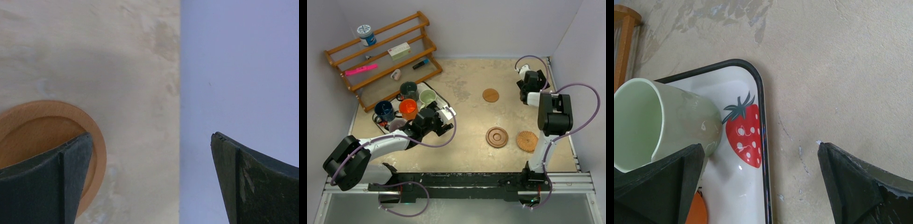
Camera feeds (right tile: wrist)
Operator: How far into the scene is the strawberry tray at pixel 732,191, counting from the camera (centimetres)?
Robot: approx. 23.2 centimetres
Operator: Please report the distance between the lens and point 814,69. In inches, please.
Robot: approx. 8.4 inches
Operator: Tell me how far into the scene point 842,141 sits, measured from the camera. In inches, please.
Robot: approx. 7.5 inches
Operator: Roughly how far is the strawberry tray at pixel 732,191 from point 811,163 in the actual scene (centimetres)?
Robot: approx. 9.8 centimetres
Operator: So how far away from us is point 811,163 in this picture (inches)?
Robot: approx. 7.9 inches
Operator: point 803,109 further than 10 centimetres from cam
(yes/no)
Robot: yes
